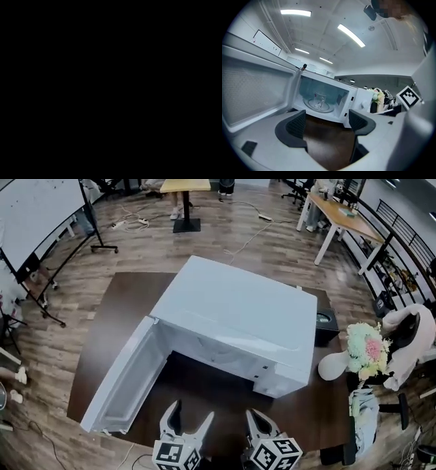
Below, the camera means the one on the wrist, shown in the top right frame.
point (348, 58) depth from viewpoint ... 165.0 in.
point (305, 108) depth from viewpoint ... 10.2 in.
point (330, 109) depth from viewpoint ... 13.9 in.
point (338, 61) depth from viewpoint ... 201.4 in.
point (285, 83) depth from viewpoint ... 7.2 in.
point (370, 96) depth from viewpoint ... 9.1 in.
